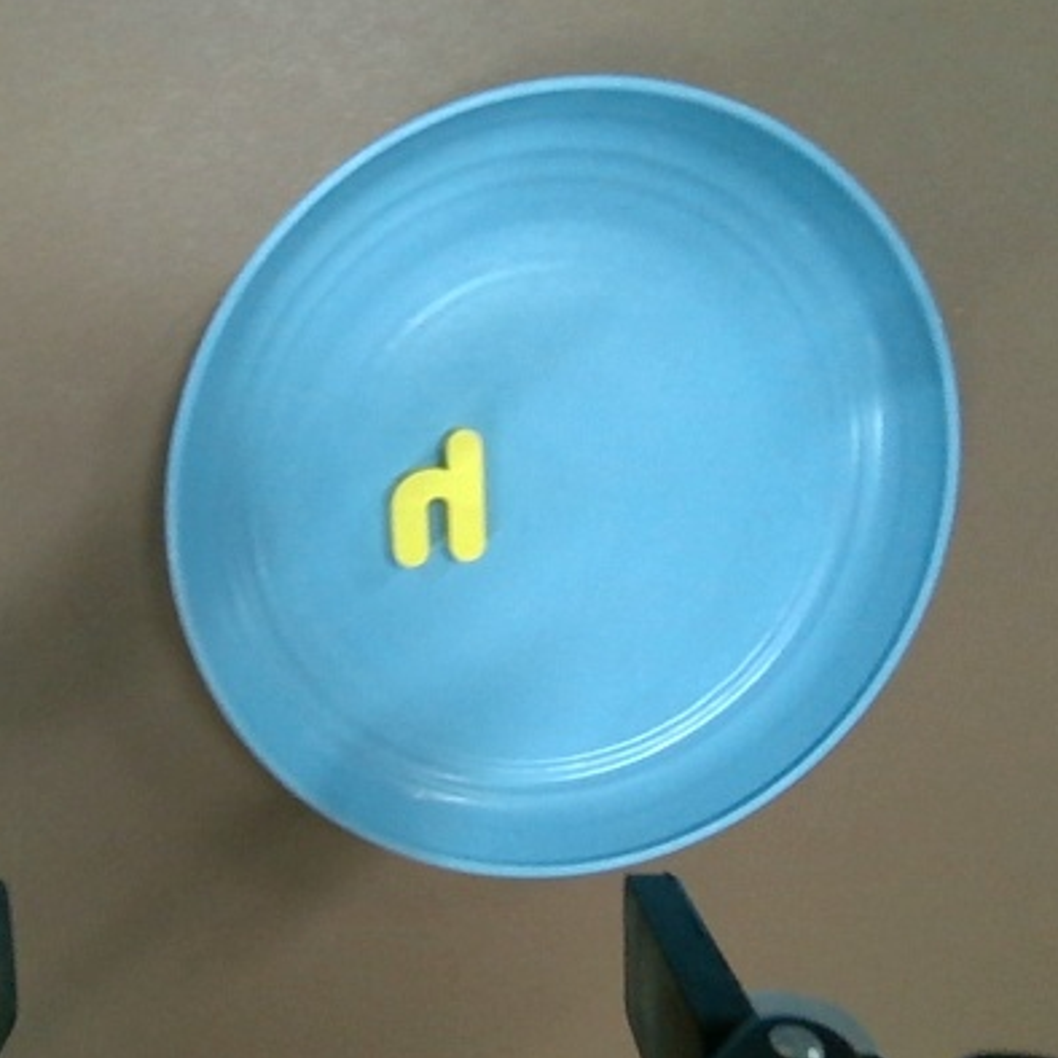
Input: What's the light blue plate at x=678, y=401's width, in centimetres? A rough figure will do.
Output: 20 cm.
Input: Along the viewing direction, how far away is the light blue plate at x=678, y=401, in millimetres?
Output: 266 mm.
